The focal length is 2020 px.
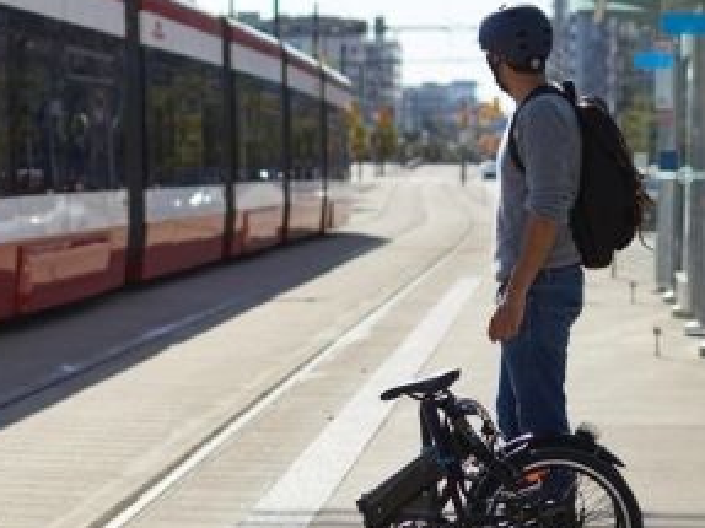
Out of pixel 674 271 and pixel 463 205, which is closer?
pixel 674 271

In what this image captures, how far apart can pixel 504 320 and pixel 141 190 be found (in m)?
13.9

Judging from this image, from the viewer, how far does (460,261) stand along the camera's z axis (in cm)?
2785

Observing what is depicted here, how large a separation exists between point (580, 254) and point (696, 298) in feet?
35.1

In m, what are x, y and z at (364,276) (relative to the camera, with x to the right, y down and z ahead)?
(0.14, 0.15, 24.34)

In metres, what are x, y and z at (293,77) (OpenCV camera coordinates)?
(-0.90, -2.86, 30.93)

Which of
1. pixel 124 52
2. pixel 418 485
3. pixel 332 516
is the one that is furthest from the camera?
pixel 124 52

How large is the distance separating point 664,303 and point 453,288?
314 centimetres

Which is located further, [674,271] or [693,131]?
[674,271]

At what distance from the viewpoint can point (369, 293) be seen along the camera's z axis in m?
21.2

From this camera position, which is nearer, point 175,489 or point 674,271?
point 175,489

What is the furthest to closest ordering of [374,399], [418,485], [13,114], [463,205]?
1. [463,205]
2. [13,114]
3. [374,399]
4. [418,485]

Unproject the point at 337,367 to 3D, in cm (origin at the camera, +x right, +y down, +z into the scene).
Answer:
(-10, 69, 1355)

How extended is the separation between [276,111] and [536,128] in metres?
23.1

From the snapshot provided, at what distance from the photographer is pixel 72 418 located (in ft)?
35.6

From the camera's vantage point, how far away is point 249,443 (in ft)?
32.7

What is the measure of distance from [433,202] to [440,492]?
56.1 metres

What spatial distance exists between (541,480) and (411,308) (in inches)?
512

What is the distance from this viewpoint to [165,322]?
17.2m

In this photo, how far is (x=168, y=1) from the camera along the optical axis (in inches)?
830

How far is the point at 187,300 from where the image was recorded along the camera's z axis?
1978 centimetres

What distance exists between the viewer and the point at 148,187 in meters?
20.0

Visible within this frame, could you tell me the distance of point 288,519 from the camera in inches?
307
